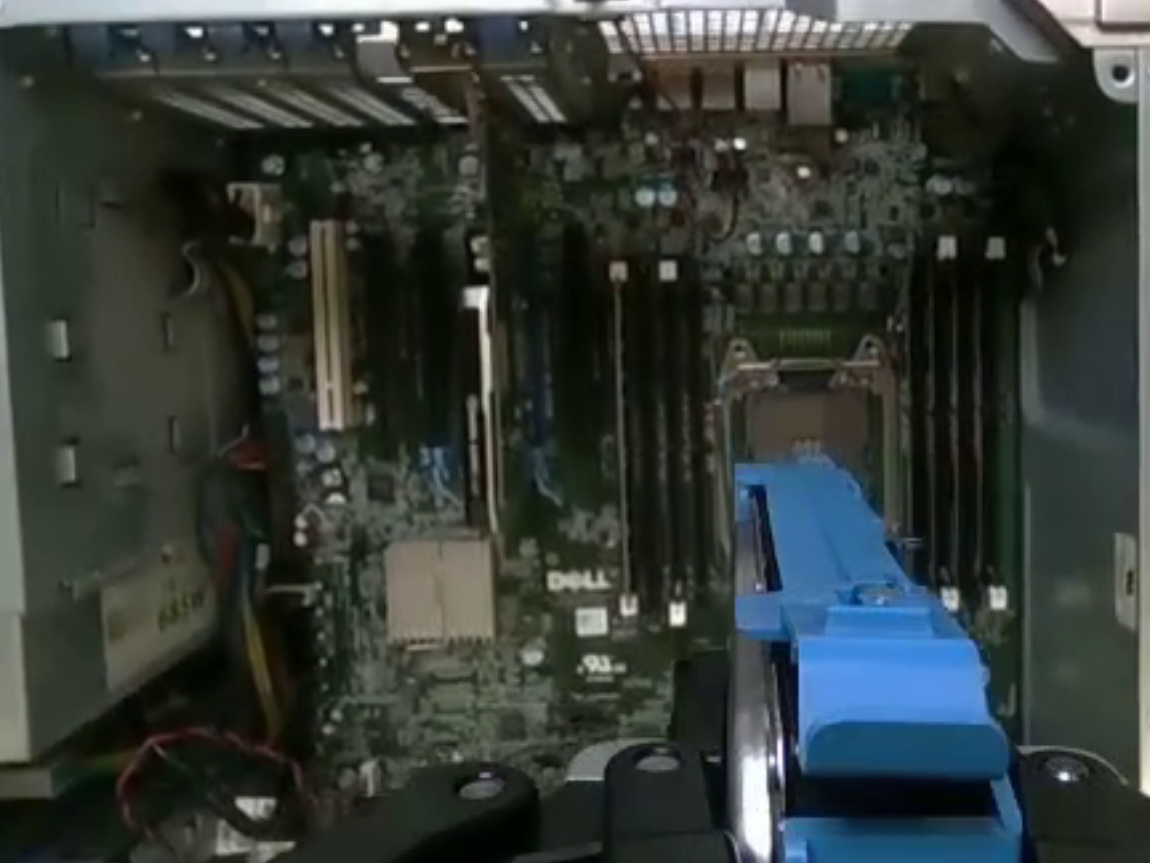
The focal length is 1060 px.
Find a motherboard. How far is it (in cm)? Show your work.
Position in the image: (531, 334)
Endpoints: (276, 473), (1018, 380)
Size in the image = √((1018 - 276)² + (473 - 380)²) = 748 px
Actual size ≈ 31.9 cm
Distance = focal length × actual size / size in the image = 1060 × 31.9 / 748 = 45.2 cm
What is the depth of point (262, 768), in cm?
41.1
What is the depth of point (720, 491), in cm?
45.3
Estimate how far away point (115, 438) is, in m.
0.352
